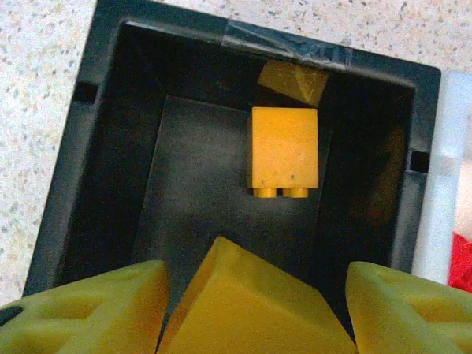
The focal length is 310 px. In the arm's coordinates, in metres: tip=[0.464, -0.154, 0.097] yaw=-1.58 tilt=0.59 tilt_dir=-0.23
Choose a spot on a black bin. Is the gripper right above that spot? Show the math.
Black bin: at (79, 133)
Where the gripper would land: (237, 239)
Error right in the image ≈ -0.055 m
Error up in the image ≈ 0.043 m
Image right, in the arm's axes = (cos(yaw), sin(yaw)) = (cos(-1.58), sin(-1.58)) = (-0.009, -1.000)
Image up, in the arm's axes = (-sin(yaw), cos(yaw)) = (1.000, -0.009)
Move = error right · image right + error up · image up = -0.055 · (-0.009, -1.000) + 0.043 · (1.000, -0.009) = (0.043, 0.055) m
Goal = tip + move = (0.464, -0.154) + (0.043, 0.055) = (0.507, -0.099) m
Length of the move = √(0.043² + 0.055²) = 0.070 m
Lined up (within 0.02 m)? 0.070 ≥ 0.02, so no
